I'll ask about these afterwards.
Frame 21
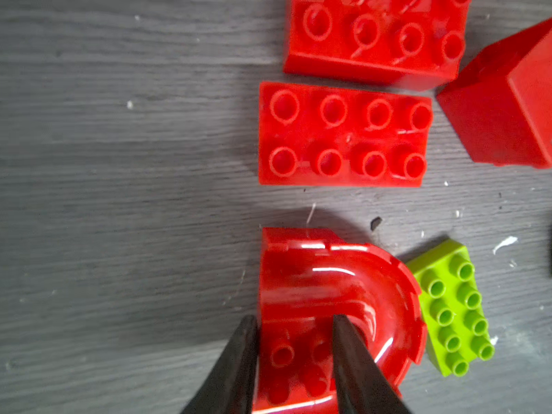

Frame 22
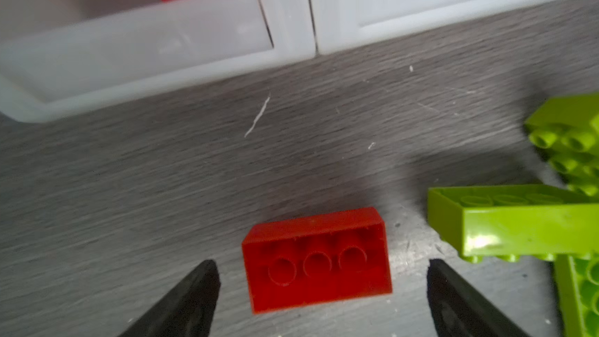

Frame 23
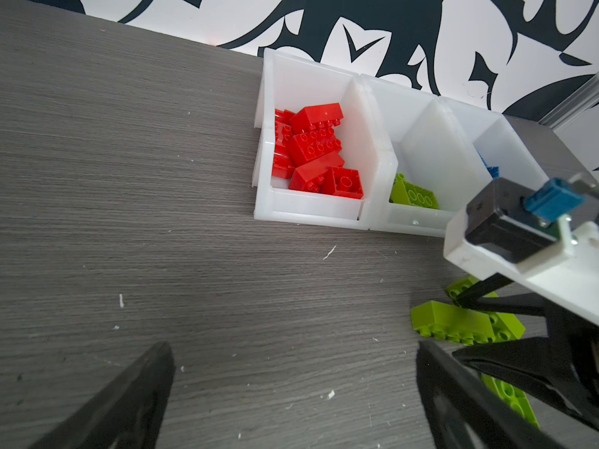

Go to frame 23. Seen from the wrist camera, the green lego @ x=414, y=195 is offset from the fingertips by 6 in right.
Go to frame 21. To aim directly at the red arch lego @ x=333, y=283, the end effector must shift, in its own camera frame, up.
